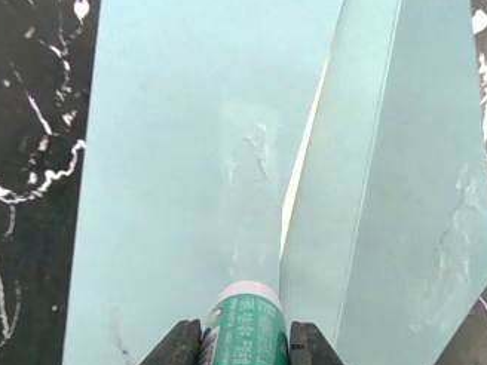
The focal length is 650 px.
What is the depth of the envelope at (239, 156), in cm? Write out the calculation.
Actual size ~ 15.1 cm
Edge pixels: (86, 156), (484, 156)
Apparent size = 484 - 86 = 398 px
Distance from the camera = focal length * actual size / apparent size = 650 * 15.1 / 398 = 24.7 cm
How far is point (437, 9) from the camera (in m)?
0.23
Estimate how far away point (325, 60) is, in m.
0.23
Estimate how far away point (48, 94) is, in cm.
25.4
